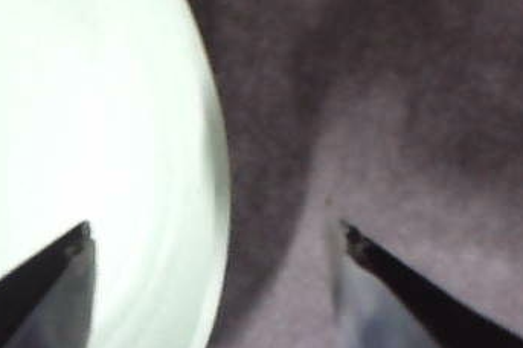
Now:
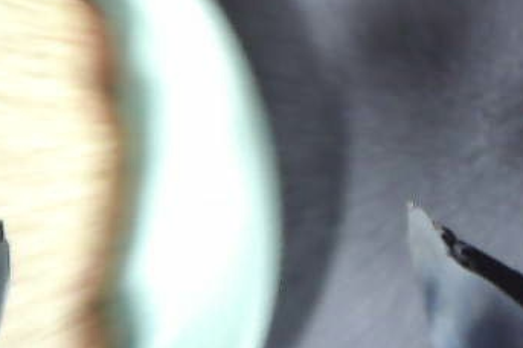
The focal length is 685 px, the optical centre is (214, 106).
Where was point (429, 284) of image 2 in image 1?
on the gripper
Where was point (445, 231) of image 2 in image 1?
on the gripper
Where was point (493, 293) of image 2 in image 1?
on the gripper
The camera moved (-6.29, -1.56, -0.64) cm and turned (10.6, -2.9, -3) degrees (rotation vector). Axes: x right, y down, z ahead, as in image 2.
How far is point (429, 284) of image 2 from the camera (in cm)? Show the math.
Same point in image 1: it moves with the camera, so can't triangulate
Estimated depth ≈ 12.5 cm
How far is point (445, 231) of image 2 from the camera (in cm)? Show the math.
Same point in image 1: it moves with the camera, so can't triangulate
Estimated depth ≈ 12.6 cm
